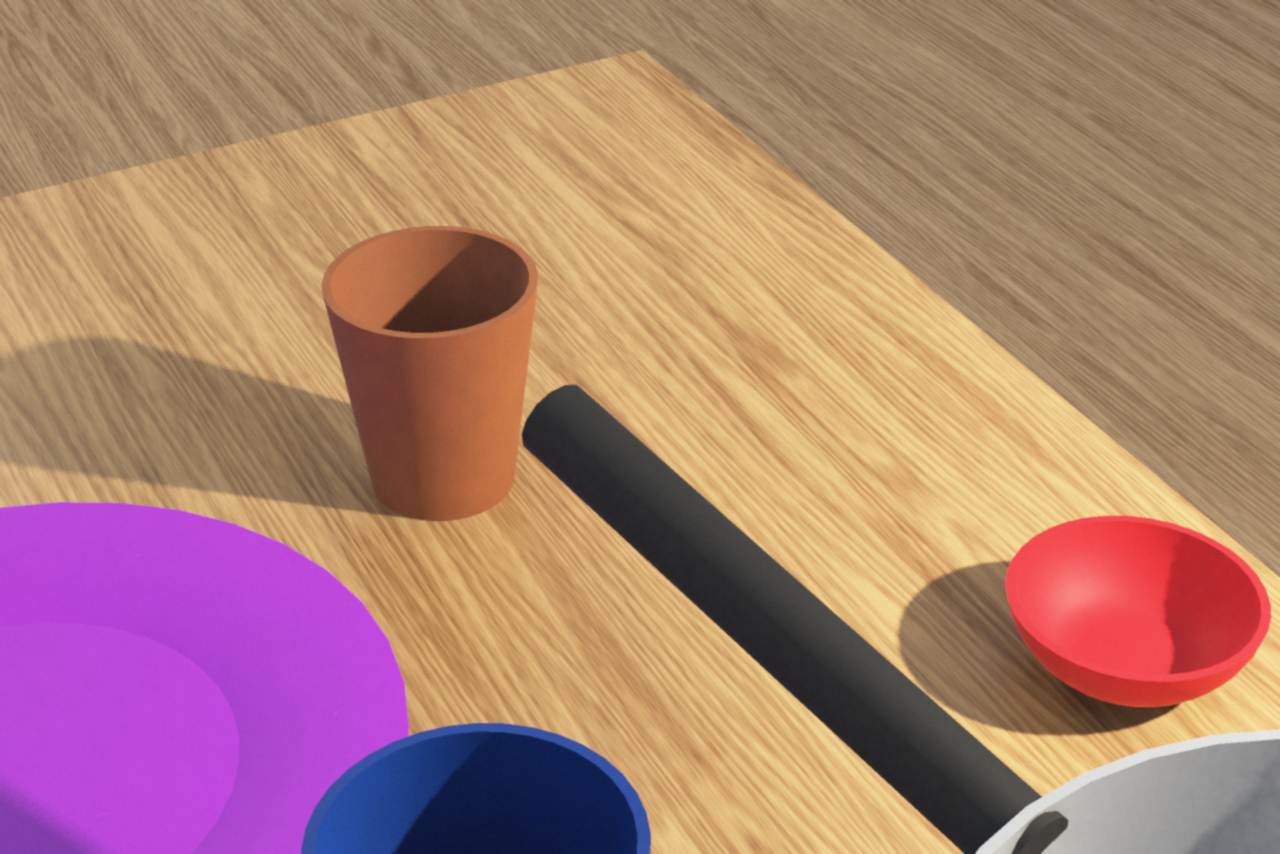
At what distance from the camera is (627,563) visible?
0.754 m

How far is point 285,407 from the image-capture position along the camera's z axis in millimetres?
831

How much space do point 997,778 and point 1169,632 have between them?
0.763 ft

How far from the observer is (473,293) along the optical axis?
78.2 centimetres

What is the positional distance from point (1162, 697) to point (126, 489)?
0.364 meters

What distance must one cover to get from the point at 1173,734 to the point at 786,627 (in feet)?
0.673

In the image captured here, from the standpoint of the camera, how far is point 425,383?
28.76 inches

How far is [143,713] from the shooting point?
68.8 cm

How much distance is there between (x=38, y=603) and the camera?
28.64 inches

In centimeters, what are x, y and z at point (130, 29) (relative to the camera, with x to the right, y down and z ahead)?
(-61.0, -47.6, 266.6)

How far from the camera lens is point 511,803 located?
53.2 cm

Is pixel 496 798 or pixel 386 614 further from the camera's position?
pixel 386 614

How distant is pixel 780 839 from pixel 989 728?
0.082 meters

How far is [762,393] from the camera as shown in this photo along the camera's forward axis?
83.8 cm

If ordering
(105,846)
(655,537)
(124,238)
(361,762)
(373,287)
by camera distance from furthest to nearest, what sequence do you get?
(124,238)
(373,287)
(105,846)
(655,537)
(361,762)

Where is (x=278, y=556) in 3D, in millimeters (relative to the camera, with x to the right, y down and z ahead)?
(-119, 43, 735)

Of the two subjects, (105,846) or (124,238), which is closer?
(105,846)
